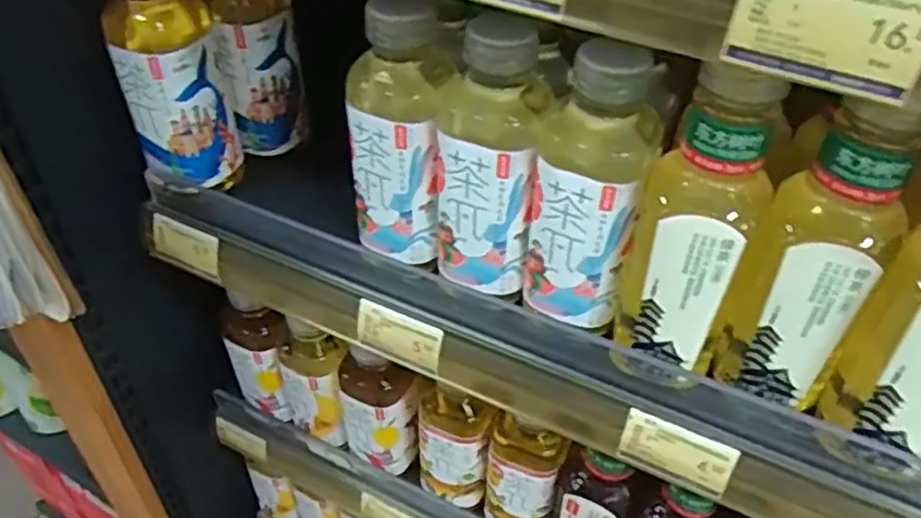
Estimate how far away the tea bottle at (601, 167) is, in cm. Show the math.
Edges: (627, 43), (550, 317)
True size: about 16.7 cm
Size in the image = sqrt((627 - 550)^2 + (317 - 43)^2) = 285 px
Focal length: about 710 px
Distance from the camera = focal length * true size / size in the image = 710 * 16.7 / 285 = 41.6 cm
